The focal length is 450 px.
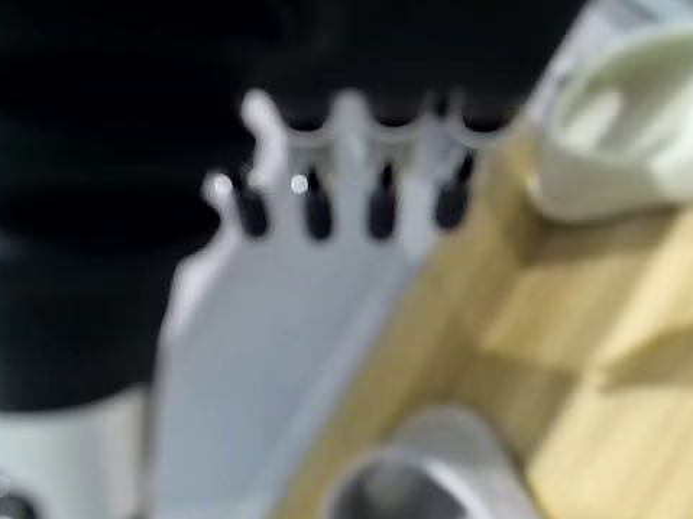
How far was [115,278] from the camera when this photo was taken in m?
0.08

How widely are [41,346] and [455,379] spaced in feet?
1.24

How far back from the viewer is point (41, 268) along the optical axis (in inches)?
3.00

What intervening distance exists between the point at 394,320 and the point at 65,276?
0.36 m

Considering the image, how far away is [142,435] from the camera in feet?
0.39

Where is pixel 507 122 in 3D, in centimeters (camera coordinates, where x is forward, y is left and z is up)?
(10.6, -3.6, 3.1)

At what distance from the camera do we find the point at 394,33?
69mm

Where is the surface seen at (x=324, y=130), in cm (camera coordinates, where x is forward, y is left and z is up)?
(13.1, 0.6, 3.5)

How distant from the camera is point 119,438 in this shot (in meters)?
0.11

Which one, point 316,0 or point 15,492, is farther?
point 15,492

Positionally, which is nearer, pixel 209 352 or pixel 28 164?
pixel 28 164

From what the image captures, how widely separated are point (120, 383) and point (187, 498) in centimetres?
44.4

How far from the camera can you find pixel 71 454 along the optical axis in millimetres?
106

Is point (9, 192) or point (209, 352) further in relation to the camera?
point (209, 352)

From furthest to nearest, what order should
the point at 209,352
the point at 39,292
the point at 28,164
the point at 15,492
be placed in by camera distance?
the point at 209,352 > the point at 15,492 > the point at 39,292 > the point at 28,164

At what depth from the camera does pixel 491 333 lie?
406mm

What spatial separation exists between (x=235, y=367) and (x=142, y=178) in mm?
427

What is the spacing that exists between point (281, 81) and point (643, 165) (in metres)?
0.26

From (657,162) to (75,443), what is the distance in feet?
0.97

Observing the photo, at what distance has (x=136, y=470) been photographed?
12.3 cm

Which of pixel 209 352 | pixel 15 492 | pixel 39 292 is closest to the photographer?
pixel 39 292

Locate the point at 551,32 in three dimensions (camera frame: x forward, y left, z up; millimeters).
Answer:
(75, -32, 35)

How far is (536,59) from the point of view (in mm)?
78
